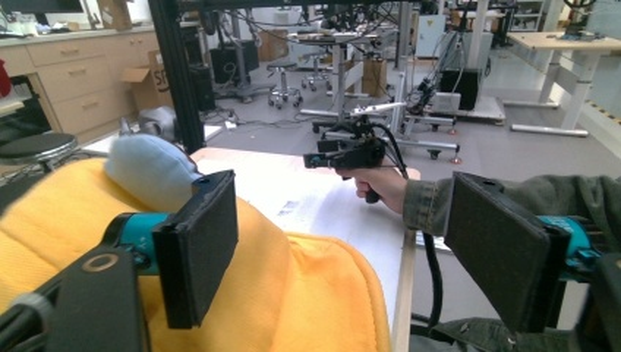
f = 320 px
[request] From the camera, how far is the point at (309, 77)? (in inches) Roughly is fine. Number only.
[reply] 163
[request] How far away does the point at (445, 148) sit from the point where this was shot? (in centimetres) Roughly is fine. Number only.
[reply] 220
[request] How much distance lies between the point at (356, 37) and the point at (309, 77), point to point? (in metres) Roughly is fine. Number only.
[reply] 2.05
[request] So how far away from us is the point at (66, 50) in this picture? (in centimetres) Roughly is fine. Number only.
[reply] 255
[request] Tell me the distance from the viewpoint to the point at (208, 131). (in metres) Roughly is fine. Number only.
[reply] 2.85
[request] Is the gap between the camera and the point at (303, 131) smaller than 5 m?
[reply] Yes
